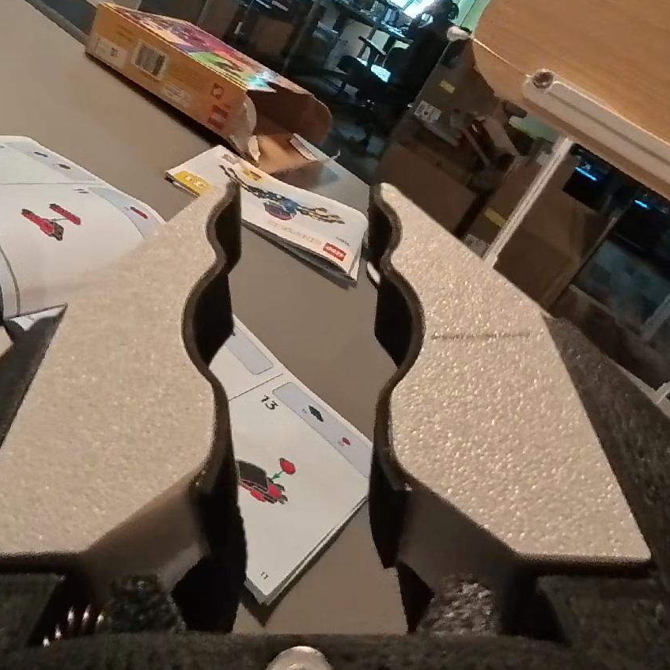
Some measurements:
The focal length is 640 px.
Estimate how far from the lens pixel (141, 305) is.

9.6cm

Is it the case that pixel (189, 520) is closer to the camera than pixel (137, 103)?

yes

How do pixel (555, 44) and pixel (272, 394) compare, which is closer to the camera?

pixel (272, 394)

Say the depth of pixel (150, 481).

7.3cm

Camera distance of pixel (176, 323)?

9.3cm

